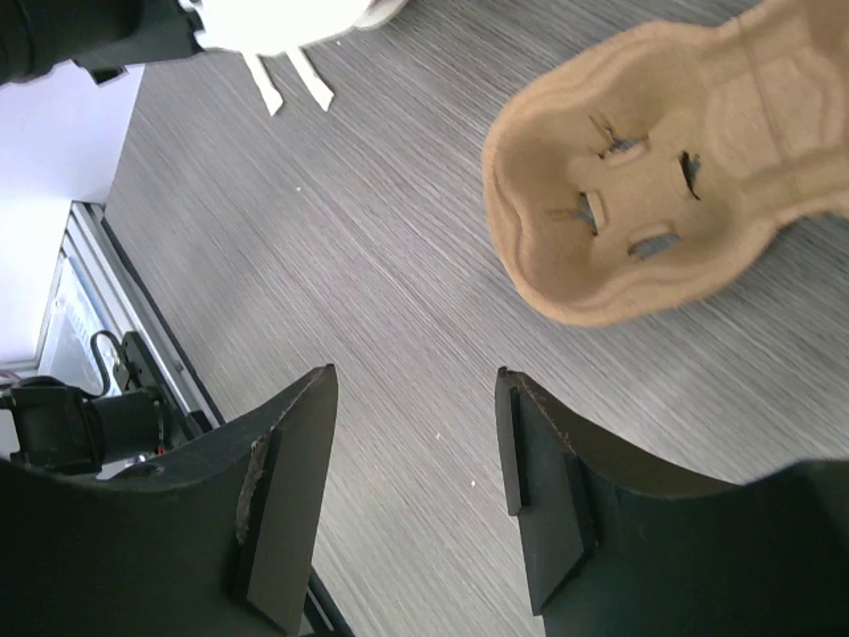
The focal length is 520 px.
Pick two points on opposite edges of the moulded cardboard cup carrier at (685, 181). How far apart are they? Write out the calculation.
Real size ≈ 9.9 cm
Edge pixels: (646, 24), (713, 293)
Size in pixels = √((713 − 646)² + (293 − 24)²) = 277 px
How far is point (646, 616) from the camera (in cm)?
6.1
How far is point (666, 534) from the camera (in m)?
0.050
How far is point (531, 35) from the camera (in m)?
0.263
